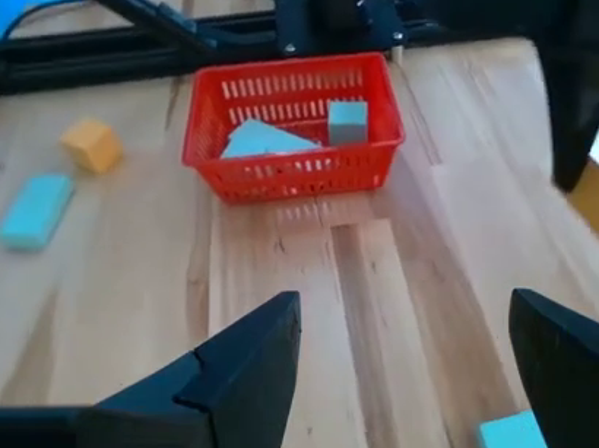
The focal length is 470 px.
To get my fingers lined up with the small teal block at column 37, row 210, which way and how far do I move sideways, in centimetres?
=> Left by 25.6 cm
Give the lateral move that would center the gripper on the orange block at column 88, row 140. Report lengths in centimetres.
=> Left by 23.3 cm
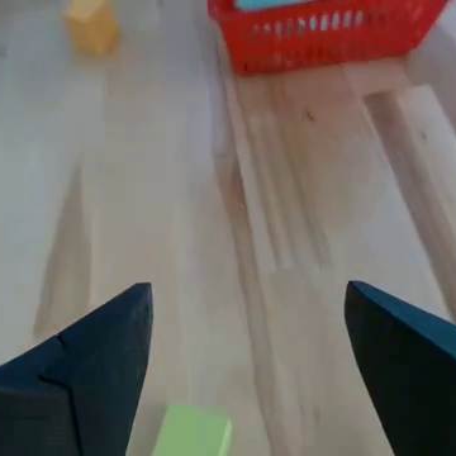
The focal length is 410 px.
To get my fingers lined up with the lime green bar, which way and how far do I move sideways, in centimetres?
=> Left by 1.9 cm
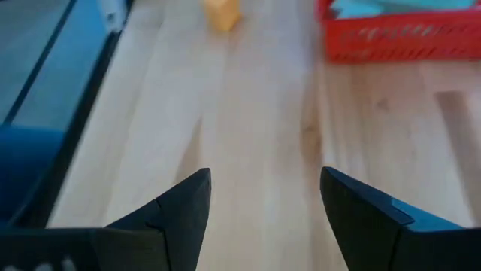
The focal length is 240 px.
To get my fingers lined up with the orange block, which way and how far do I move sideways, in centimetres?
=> Left by 3.4 cm
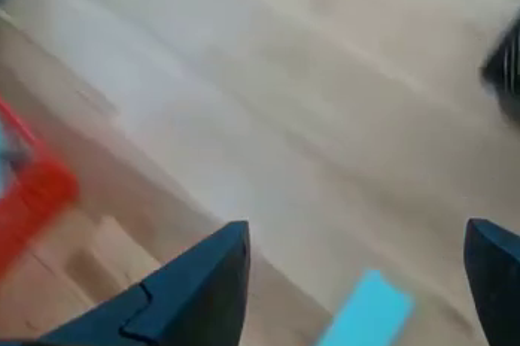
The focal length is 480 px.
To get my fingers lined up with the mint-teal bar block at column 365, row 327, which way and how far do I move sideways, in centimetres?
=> Right by 1.4 cm
